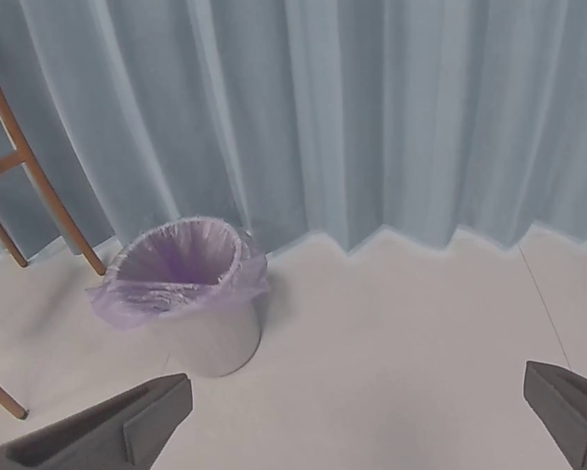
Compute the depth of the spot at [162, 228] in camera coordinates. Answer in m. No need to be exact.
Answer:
0.67
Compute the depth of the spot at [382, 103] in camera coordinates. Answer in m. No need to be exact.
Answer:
0.63
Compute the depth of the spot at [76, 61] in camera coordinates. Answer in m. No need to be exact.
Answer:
0.65
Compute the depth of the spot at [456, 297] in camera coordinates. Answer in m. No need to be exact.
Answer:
0.68
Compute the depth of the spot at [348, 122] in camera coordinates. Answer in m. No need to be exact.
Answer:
0.63
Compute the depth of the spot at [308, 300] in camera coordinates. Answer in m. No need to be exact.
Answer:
0.77
